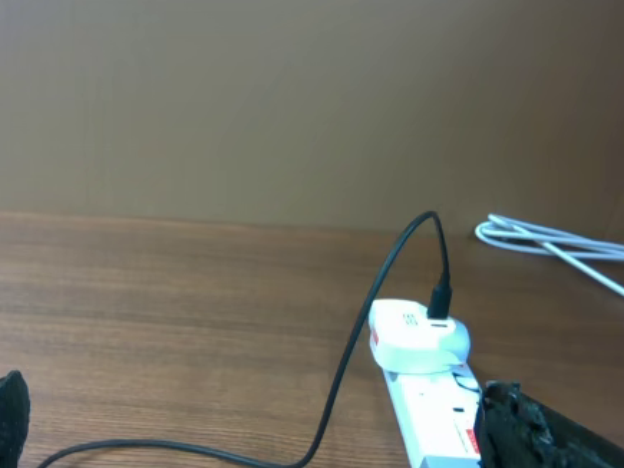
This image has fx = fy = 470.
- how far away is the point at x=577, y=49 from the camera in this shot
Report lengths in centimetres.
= 59.1
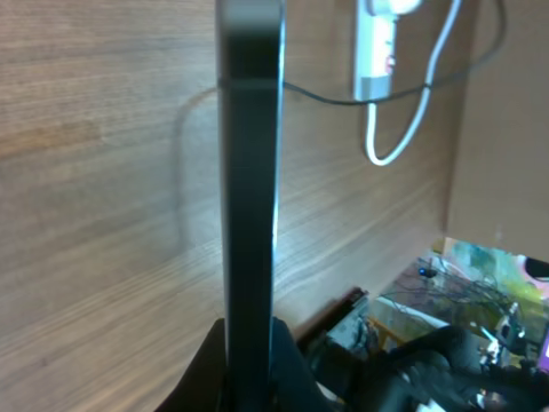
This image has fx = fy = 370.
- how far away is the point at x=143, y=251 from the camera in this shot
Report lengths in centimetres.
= 31.4
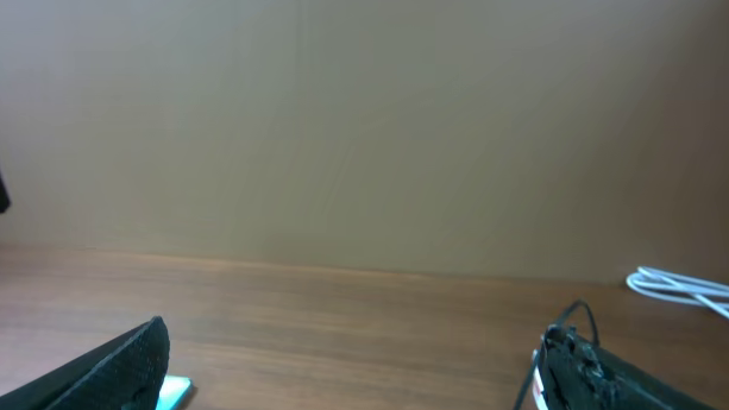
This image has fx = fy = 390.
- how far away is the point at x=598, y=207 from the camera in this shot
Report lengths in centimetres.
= 60.2
